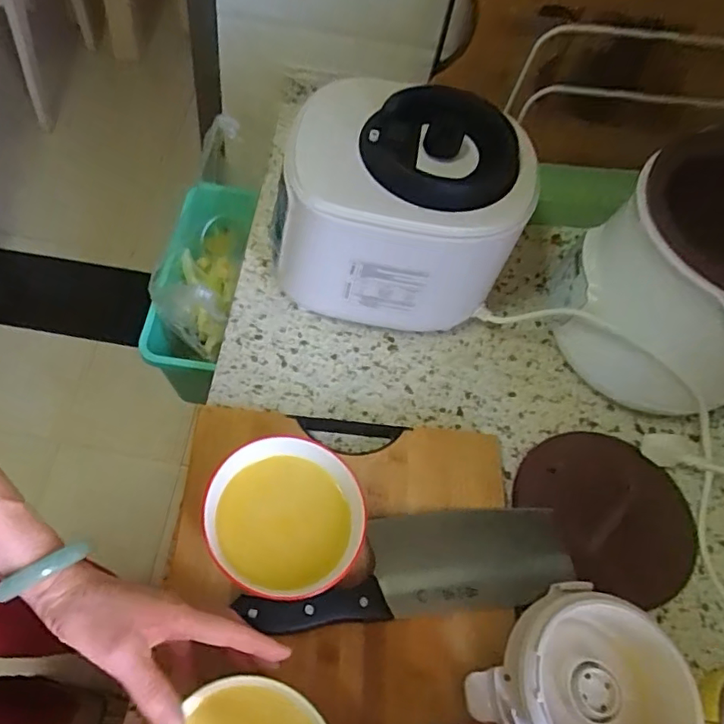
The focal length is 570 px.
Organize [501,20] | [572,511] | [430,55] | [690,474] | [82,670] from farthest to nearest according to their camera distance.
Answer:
1. [82,670]
2. [430,55]
3. [501,20]
4. [690,474]
5. [572,511]

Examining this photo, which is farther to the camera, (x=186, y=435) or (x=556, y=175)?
(x=186, y=435)

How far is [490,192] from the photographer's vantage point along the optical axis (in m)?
0.522

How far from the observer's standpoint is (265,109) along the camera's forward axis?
807 mm

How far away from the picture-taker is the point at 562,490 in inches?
21.94

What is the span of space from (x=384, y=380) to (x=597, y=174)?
40.3cm

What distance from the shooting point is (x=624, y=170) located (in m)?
0.778

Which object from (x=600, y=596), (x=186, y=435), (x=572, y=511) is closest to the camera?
(x=600, y=596)

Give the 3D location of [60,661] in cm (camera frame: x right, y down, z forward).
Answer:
(-59.0, 58.5, 100.0)

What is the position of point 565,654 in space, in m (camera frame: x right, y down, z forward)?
(0.159, 0.237, 0.464)

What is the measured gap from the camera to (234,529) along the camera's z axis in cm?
42.9

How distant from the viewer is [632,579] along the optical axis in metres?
0.529

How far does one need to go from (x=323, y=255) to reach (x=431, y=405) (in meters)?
0.191

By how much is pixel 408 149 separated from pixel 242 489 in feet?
1.103

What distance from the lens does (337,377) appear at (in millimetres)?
599

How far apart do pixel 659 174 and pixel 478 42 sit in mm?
281

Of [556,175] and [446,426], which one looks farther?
[556,175]

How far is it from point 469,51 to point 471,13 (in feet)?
0.143

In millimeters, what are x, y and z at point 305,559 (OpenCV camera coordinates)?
(-46, 153, 422)

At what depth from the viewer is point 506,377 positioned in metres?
0.632

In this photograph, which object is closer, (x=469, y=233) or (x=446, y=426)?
(x=469, y=233)

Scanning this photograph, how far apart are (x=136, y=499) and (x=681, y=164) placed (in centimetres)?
118.1

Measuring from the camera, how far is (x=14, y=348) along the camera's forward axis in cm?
132.5
